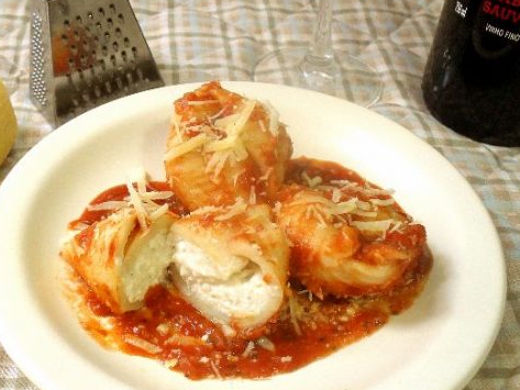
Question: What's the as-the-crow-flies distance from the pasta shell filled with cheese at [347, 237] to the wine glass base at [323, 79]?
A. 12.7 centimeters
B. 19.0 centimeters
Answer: B

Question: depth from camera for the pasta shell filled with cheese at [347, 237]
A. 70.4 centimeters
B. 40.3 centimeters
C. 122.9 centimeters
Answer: B

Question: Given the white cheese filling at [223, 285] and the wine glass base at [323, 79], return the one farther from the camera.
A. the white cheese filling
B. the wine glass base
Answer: B

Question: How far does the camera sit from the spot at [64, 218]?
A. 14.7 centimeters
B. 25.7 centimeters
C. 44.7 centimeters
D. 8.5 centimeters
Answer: C

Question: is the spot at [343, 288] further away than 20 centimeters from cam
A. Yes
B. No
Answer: A

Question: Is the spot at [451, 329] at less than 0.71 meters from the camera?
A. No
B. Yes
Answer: B

